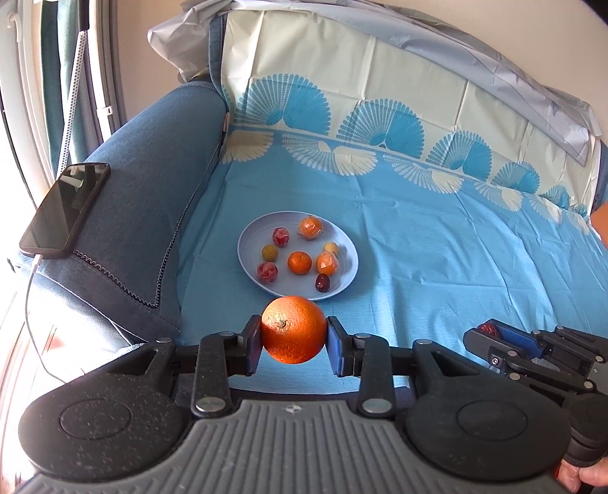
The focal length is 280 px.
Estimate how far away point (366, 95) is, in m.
0.683
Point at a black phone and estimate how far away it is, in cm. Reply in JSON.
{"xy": [56, 225], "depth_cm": 22.9}
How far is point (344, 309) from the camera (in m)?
0.424
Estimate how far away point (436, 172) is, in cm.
78.2
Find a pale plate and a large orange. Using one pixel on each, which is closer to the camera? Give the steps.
Pale plate: pixel (256, 234), depth ~ 48.2 cm
Large orange: pixel (294, 325), depth ~ 13.5 cm
Depths: 13.5 < 48.2
Answer: large orange
